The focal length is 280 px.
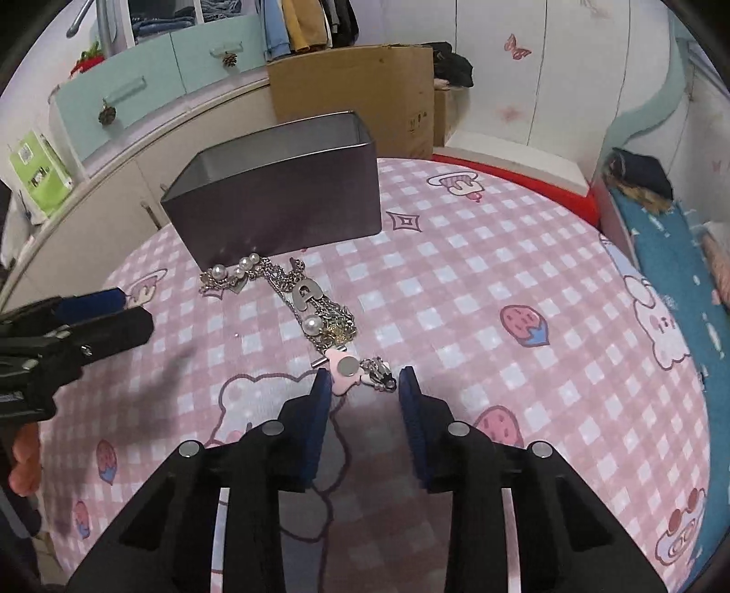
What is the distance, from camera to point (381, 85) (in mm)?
558

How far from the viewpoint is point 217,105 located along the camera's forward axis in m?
0.571

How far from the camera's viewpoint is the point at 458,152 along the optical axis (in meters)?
0.990

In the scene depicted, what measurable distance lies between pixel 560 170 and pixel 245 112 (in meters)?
1.217

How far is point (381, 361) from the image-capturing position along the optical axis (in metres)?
0.137

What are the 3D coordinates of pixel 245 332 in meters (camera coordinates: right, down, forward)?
(-0.071, 0.016, 0.154)

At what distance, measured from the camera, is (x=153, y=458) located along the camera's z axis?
4.22 inches

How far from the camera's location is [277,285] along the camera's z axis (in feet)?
0.569

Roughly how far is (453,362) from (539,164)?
119.8 centimetres

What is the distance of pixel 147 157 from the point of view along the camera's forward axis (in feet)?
1.507

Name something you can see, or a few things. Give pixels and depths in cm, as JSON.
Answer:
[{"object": "table", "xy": [502, 255], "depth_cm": 17.3}, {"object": "pink charm", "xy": [343, 372], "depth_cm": 13.5}, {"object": "tin box", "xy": [274, 209], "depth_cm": 16.4}]

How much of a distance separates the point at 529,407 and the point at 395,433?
0.216 ft

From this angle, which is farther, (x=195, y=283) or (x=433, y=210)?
(x=433, y=210)

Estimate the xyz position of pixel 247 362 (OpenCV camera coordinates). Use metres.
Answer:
(-0.065, 0.031, 0.142)

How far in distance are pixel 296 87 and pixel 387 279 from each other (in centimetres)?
82.4

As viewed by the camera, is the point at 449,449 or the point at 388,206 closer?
the point at 449,449

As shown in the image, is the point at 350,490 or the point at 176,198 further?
the point at 176,198

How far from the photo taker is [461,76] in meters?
0.810
